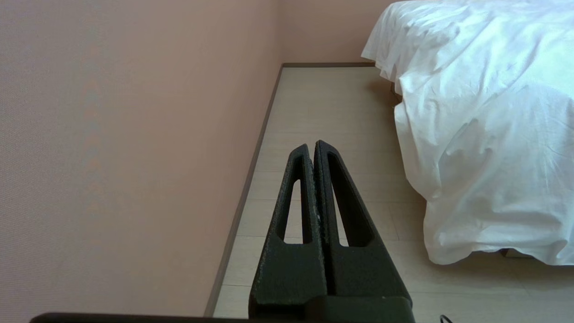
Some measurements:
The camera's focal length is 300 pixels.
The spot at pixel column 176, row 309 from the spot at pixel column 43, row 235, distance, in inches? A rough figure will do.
15 inches
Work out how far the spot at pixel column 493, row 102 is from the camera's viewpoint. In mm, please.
634 millimetres
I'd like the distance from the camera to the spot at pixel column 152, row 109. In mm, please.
495 millimetres
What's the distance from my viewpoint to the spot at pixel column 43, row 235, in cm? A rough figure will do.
29 centimetres
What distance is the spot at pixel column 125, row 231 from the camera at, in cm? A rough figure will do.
42 centimetres
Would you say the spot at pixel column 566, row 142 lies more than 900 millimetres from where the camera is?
no
